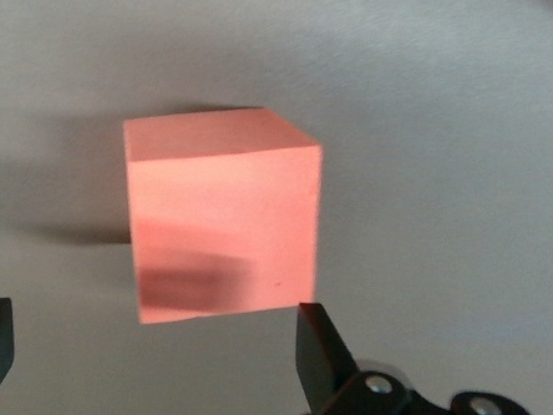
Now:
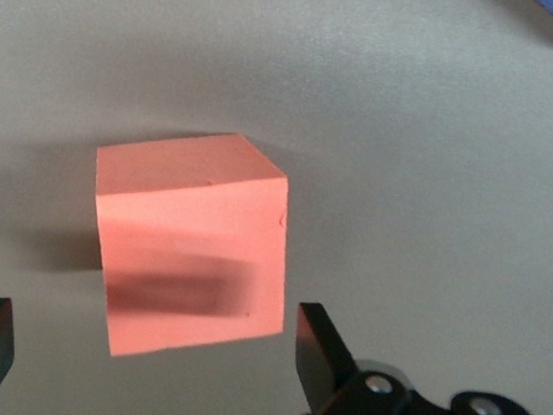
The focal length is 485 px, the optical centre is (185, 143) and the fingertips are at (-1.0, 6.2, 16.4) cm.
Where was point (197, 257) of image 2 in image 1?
[227, 226]
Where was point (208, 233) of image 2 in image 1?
[239, 201]
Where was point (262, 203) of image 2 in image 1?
[294, 172]
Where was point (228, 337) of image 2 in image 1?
[259, 306]
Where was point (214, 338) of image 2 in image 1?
[245, 307]
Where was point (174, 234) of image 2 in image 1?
[205, 202]
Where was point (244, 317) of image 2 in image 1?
[275, 286]
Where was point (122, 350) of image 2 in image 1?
[152, 319]
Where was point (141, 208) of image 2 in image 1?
[173, 175]
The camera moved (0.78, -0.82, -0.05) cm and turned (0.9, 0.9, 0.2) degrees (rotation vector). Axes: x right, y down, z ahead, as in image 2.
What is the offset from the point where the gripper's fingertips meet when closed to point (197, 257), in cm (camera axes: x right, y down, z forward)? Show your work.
Same point in image 1: (227, 226)
Lens distortion: small
With the camera's turn undone = (227, 226) rotated by (-0.9, -0.9, -0.2) degrees = (220, 234)
Parallax in x = 220 − 197 = 23 px
Pixels from centre = 220 − 185 = 35 px
Depth = (focal length × move right − pixels from centre × move ahead) / parallax = (485 × 0.78 − 35 × (-0.05)) / 23 = (378.3 − (-1.75)) / 23 = 380.05 / 23 = 16.5 cm
Right of the camera = (x − centre x) × depth / focal length = (197 − 185) × 16.5 / 485 = 0.4 cm
Down from the camera = (y − centre y) × depth / focal length = (257 − 143) × 16.5 / 485 = 3.9 cm
Offset = (right, down, depth) − fingertips = (0.4, 3.9, 16.5) − (-1.0, 6.2, 16.4) = (1.4, -2.3, 0.1) cm
Would closing now pinch that exact spot? no
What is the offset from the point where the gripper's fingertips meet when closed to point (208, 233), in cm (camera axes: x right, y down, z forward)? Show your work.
Same point in image 1: (239, 201)
Lens distortion: small
With the camera's turn undone = (239, 201) rotated by (-0.9, -0.9, -0.2) degrees = (232, 208)
Parallax in y = 208 − 233 = -25 px
Pixels from centre = 208 − 143 = 65 px
Depth = (focal length × move down − pixels from centre × move ahead) / parallax = (485 × (-0.82) − 65 × (-0.05)) / (-25) = (-397.7 − (-3.25)) / (-25) = -394.45 / (-25) = 15.8 cm
Right of the camera = (x − centre x) × depth / focal length = (208 − 185) × 15.8 / 485 = 0.7 cm
Down from the camera = (y − centre y) × depth / focal length = (233 − 143) × 15.8 / 485 = 2.9 cm
Offset = (right, down, depth) − fingertips = (0.7, 2.9, 15.8) − (-1.0, 6.2, 16.4) = (1.7, -3.3, -0.6) cm
Would closing now pinch that exact spot? no
